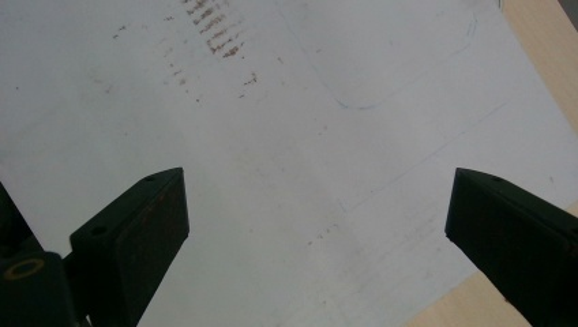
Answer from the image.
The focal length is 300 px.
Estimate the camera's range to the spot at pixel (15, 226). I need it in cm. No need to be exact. 27 cm
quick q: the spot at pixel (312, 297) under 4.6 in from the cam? no
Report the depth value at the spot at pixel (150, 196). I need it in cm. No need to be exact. 7 cm
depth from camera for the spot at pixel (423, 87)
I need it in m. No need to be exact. 0.30 m
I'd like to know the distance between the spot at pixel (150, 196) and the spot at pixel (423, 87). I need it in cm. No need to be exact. 30 cm
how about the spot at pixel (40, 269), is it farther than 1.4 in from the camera yes
